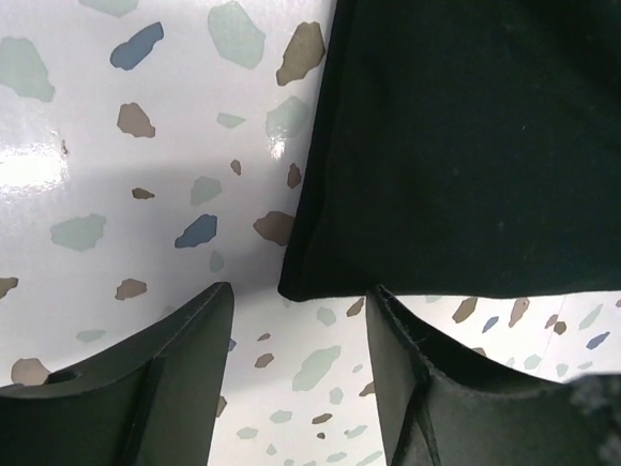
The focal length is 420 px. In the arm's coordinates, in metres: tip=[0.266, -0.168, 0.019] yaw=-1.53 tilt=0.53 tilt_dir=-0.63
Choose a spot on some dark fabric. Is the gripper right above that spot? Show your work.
Dark fabric: pixel (483, 151)
Going straight down, the gripper lands at: (290, 279)
Error right in the picture ≈ 0.079 m
Error up in the picture ≈ 0.042 m
Picture right, in the arm's axes = (cos(yaw), sin(yaw)) = (cos(-1.53), sin(-1.53)) = (0.041, -0.999)
Picture up, in the arm's axes = (-sin(yaw), cos(yaw)) = (0.999, 0.041)
Move = error right × picture right + error up × picture up = 0.079 × (0.041, -0.999) + 0.042 × (0.999, 0.041) = (0.045, -0.077) m
New position = tip + move = (0.266, -0.168) + (0.045, -0.077) = (0.311, -0.245) m
Length of the move = √(0.045² + (-0.077)²) = 0.089 m
Lined up (within 0.02 m)? 0.089 ≥ 0.02, so no
